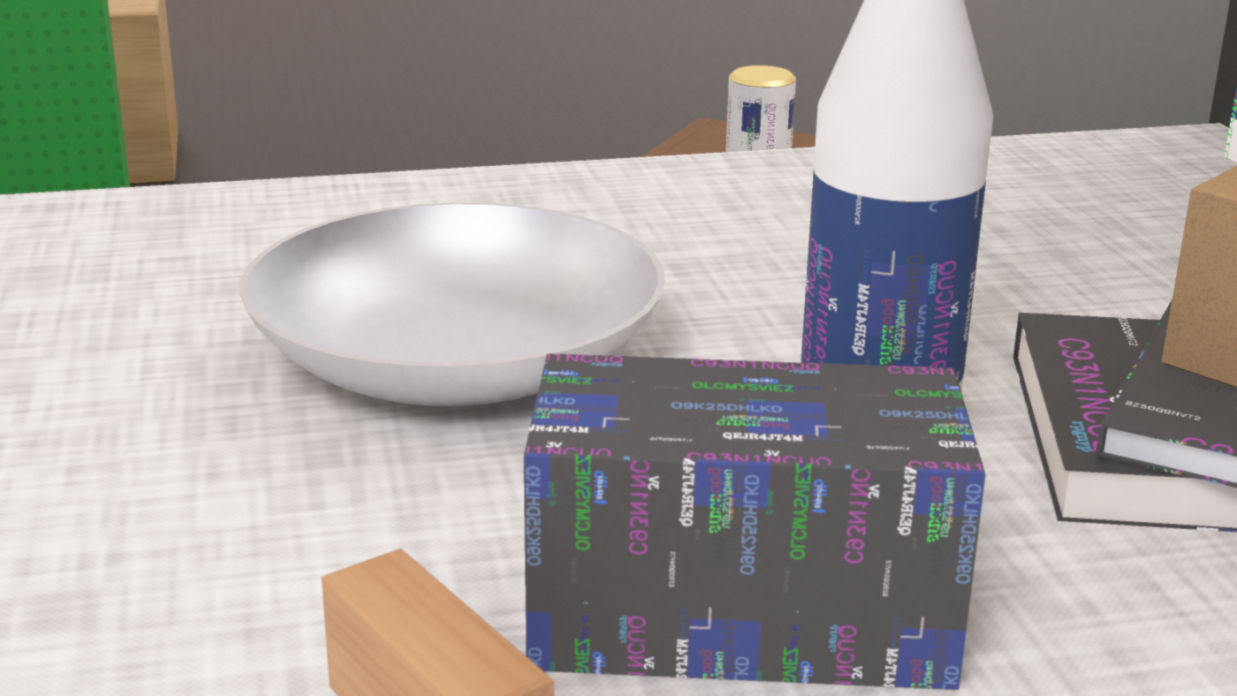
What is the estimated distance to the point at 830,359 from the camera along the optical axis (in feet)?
1.925

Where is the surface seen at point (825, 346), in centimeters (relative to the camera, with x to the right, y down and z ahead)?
(7.4, 0.0, 58.7)

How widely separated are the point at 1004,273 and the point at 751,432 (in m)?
0.353

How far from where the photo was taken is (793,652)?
49.3cm

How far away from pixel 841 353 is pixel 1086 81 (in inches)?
137.09

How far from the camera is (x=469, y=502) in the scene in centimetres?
59.3

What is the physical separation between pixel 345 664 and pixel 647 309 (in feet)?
0.741

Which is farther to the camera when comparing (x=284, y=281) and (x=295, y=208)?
(x=295, y=208)

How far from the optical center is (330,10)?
4.390 m

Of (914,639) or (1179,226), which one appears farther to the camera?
(1179,226)

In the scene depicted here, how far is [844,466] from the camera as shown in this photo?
466mm

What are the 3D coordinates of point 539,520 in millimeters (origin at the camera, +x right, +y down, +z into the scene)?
(-23, 50, 478)

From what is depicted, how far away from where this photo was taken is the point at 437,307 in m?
0.740

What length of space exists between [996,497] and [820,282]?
10.5 cm

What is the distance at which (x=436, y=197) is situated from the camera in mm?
885

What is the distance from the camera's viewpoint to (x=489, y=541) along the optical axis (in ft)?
1.867

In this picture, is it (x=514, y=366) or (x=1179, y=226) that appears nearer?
(x=514, y=366)

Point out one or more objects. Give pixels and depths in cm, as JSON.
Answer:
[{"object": "bowl", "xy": [450, 298], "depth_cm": 74.4}]
